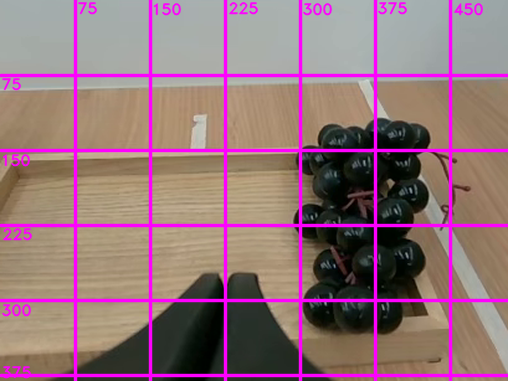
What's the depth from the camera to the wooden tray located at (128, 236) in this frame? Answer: 30.6 cm
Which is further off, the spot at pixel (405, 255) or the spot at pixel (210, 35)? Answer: the spot at pixel (210, 35)
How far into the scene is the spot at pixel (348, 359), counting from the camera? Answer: 23.7 cm
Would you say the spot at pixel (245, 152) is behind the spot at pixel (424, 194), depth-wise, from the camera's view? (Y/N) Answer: Y
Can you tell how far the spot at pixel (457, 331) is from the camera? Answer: 25.3 cm
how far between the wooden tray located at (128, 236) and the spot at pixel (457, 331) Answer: 19.8 cm
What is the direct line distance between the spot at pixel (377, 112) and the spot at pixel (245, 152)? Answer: 15.5 cm
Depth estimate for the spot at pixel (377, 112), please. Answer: 43.8 cm
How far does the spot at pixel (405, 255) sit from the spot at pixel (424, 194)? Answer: 4.3 cm
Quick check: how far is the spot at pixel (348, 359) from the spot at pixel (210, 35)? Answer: 32.4 cm
